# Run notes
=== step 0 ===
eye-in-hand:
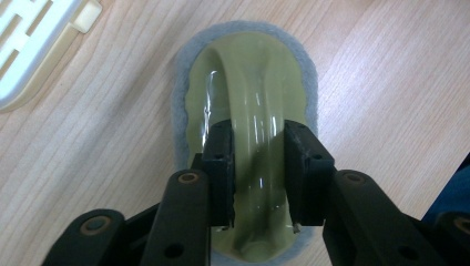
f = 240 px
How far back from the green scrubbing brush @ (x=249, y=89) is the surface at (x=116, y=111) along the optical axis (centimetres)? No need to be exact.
5 cm
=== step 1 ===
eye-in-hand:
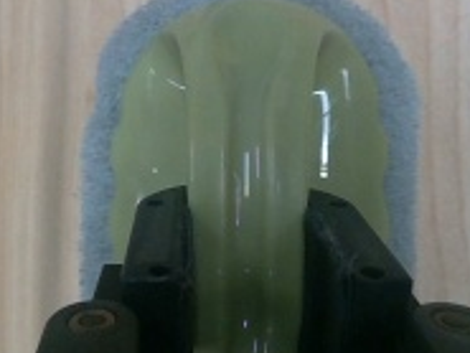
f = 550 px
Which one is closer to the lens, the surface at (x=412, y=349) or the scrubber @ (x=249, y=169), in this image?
The surface at (x=412, y=349)
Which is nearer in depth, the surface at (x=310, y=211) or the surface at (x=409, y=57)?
The surface at (x=310, y=211)
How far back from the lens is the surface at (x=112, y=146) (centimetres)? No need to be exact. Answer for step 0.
14 cm
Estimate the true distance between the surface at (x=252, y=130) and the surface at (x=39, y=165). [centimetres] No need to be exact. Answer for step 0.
13 cm
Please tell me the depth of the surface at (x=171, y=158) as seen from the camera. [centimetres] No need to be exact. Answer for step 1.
10 cm
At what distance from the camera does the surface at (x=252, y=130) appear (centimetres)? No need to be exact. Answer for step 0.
9 cm
